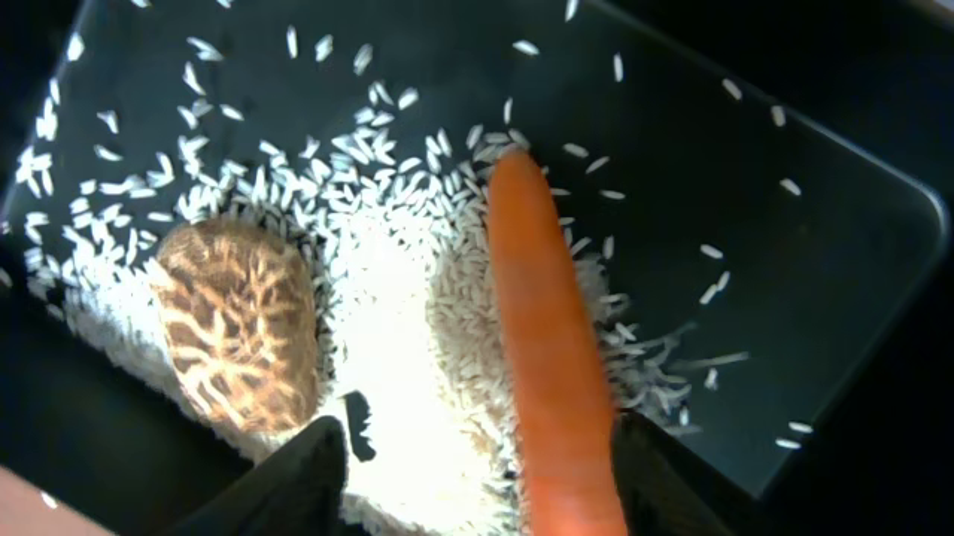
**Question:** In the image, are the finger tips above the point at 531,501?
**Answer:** yes

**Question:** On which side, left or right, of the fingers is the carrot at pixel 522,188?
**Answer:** right

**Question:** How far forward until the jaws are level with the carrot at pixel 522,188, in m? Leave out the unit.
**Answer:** 0.056

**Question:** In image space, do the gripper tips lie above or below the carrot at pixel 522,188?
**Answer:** below

